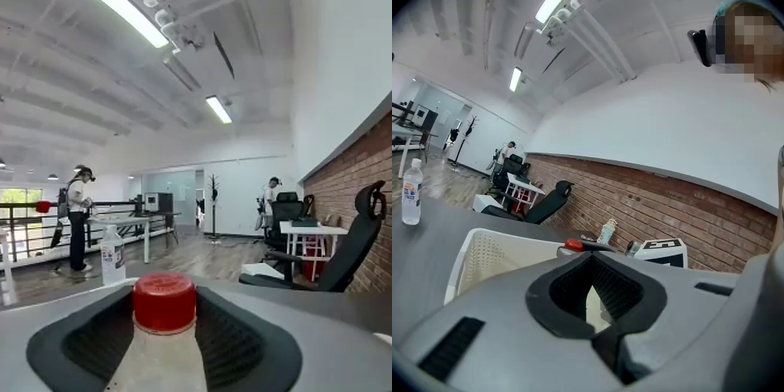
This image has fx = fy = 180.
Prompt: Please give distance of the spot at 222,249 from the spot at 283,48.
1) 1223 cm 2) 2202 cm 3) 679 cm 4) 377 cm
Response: 4) 377 cm

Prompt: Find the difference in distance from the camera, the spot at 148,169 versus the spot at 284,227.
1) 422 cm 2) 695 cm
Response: 1) 422 cm

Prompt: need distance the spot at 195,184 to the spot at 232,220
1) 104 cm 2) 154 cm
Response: 2) 154 cm

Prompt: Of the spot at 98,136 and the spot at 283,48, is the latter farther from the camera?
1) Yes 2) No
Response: 2) No

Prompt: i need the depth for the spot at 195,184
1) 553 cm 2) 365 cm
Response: 1) 553 cm

